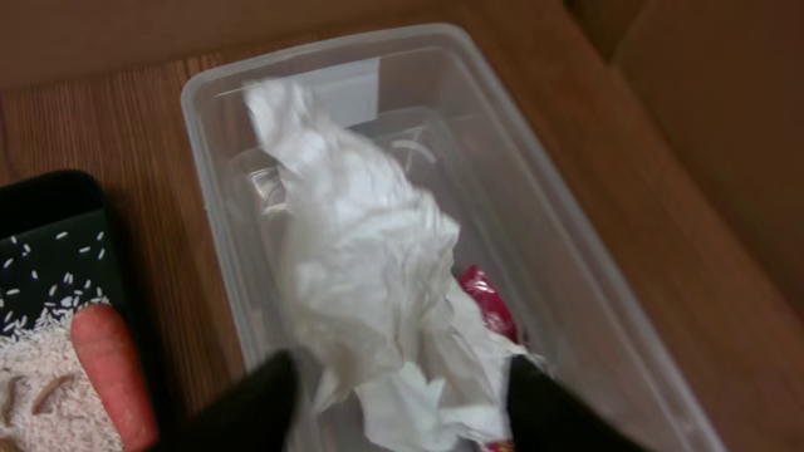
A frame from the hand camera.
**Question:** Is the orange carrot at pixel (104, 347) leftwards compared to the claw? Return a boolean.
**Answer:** true

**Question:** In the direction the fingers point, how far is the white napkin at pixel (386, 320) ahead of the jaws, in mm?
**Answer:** 116 mm

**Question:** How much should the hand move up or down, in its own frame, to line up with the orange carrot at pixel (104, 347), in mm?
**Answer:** down by 97 mm

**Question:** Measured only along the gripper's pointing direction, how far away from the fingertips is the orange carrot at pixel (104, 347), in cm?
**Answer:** 11.2 cm

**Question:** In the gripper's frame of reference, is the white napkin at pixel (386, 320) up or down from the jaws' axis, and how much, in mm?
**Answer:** down by 79 mm

